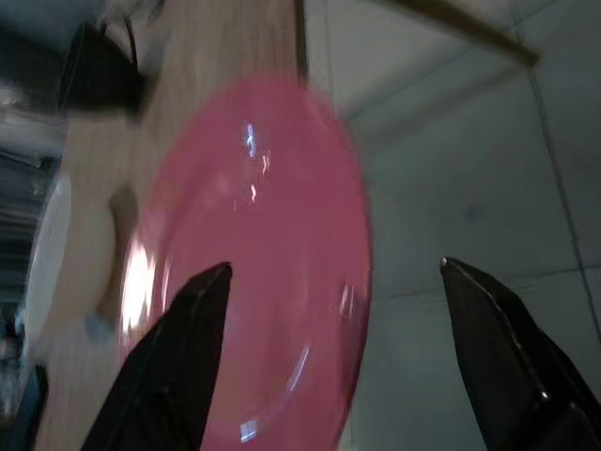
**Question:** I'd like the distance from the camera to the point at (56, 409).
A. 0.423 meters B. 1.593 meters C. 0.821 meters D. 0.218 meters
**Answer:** A

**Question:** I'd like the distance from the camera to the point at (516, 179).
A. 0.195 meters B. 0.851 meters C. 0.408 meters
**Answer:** B

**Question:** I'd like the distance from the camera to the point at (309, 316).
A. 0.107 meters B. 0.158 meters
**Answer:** B

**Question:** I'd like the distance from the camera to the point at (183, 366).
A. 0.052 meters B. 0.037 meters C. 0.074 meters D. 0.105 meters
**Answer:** C

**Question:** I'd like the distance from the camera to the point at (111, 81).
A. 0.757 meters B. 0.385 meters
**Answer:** B

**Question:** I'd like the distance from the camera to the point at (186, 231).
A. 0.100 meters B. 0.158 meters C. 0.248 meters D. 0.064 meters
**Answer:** C

